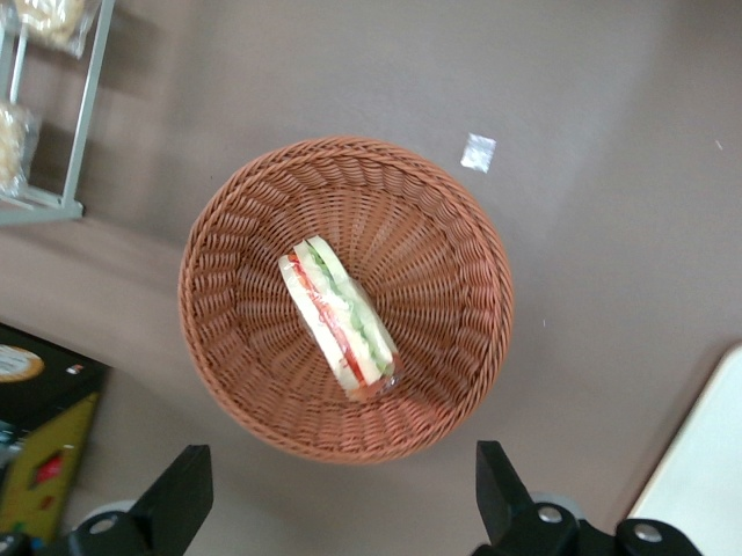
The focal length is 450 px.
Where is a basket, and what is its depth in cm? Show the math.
Pixel: (408, 232)
Edge pixels: (180, 300), (511, 300)
Size in pixels = 511 - 180 = 331 px
True size ~ 29.0 cm
Depth = focal length * true size / size in pixels = 450 * 29.0 / 331 = 39.4 cm
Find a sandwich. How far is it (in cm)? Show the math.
Pixel: (354, 341)
Edge pixels: (312, 333), (369, 301)
Size in pixels = sqrt((369 - 312)**2 + (333 - 301)**2) = 65 px
True size ~ 5.2 cm
Depth = focal length * true size / size in pixels = 450 * 5.2 / 65 = 36.0 cm
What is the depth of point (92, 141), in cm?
43.2
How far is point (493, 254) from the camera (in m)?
0.38
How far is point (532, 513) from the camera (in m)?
0.10
